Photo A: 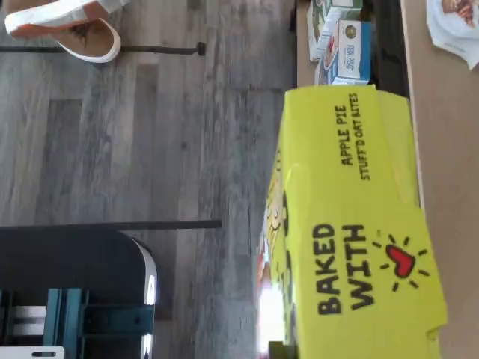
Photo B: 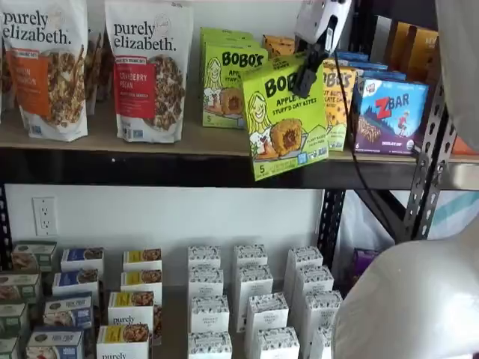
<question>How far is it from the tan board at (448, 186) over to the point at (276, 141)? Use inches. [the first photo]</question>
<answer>32.0 inches.</answer>
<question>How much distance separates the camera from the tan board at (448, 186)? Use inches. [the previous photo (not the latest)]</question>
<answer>12.6 inches.</answer>
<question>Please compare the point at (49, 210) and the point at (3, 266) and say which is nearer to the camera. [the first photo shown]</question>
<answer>The point at (3, 266).</answer>
